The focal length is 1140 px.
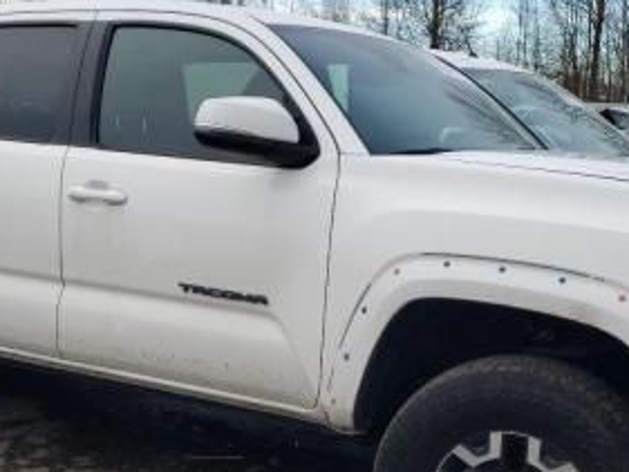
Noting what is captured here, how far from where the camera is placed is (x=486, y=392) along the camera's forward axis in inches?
133

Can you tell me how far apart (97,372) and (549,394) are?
6.15ft

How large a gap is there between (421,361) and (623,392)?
0.67m

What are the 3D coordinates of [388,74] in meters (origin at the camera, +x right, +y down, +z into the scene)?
(0.29, -0.62, 4.50)

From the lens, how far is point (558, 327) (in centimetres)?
355

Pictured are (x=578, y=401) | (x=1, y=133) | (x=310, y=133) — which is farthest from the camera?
(x=1, y=133)

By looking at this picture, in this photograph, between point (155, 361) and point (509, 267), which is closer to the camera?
point (509, 267)

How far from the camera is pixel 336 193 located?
12.3ft

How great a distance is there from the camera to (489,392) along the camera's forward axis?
11.0ft

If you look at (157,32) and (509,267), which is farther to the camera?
(157,32)

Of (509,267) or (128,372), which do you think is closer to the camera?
(509,267)

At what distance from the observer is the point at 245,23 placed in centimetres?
426

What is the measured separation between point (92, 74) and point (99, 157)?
0.39 m

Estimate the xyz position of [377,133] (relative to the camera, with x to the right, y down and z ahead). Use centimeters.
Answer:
(22, -35, 396)

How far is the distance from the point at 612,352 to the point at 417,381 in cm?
70

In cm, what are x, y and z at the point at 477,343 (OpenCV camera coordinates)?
(54, 36, 377)

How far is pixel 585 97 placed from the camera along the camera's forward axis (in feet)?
171

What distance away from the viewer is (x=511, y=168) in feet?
11.6

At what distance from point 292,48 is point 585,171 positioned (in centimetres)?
119

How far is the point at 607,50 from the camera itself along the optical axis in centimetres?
5398

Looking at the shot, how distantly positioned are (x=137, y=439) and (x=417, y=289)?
2.33 m

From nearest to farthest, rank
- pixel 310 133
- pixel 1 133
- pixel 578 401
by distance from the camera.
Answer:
1. pixel 578 401
2. pixel 310 133
3. pixel 1 133

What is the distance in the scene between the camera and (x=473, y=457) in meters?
3.40
